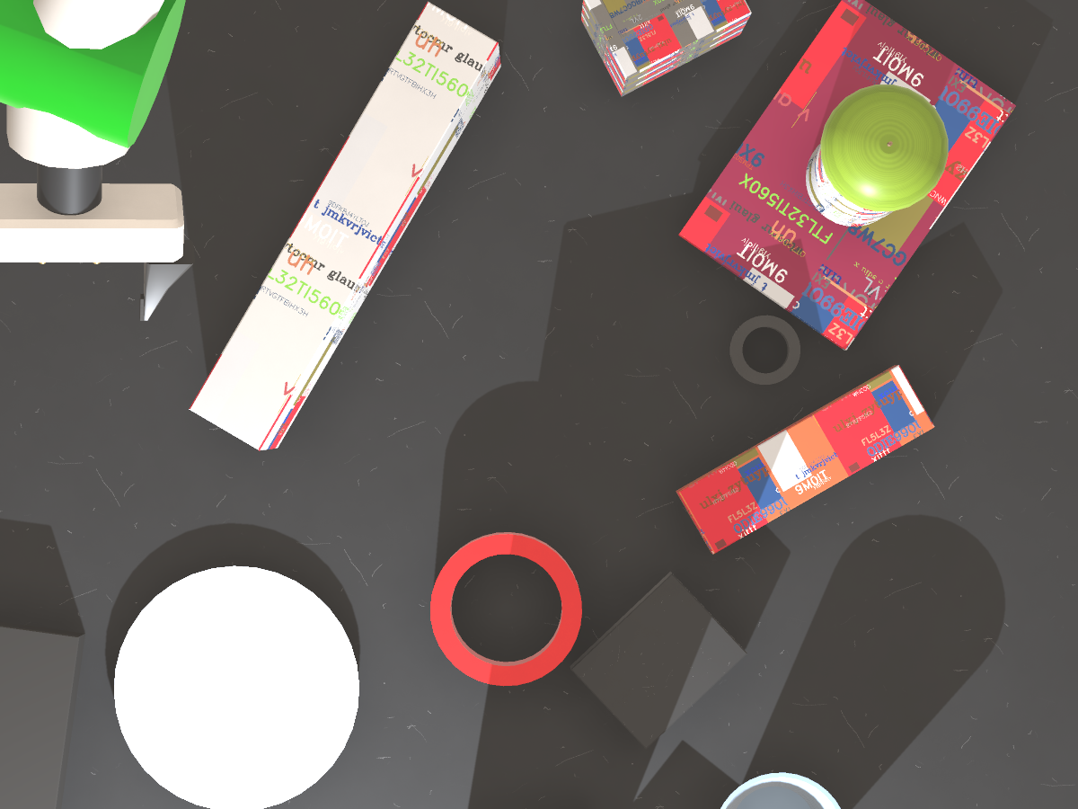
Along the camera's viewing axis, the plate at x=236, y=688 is 293 centimeters out.
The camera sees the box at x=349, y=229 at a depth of 275 centimeters.
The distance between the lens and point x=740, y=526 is 290 centimeters.
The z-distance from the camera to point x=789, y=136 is 292 centimeters.
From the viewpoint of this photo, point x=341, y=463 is 294 centimeters away.
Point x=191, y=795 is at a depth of 292 centimeters.
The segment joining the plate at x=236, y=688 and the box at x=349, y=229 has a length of 37 centimeters.
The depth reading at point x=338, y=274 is 275 centimeters.
